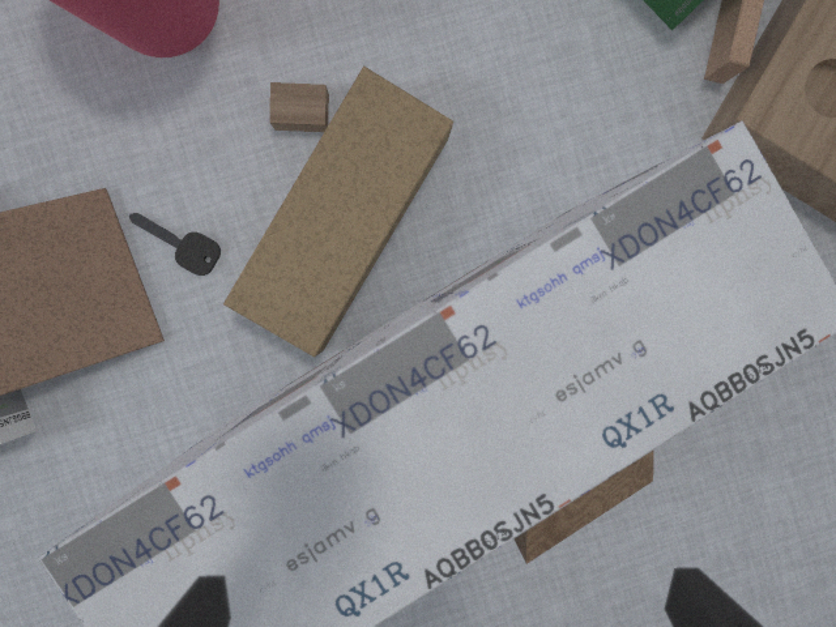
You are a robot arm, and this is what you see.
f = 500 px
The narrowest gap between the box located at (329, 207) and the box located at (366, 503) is 0.005 m.
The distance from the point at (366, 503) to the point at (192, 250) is 0.198 m.
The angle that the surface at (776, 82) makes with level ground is 0°.
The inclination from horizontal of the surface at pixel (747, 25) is 0°.
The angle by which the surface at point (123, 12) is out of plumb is 9°.
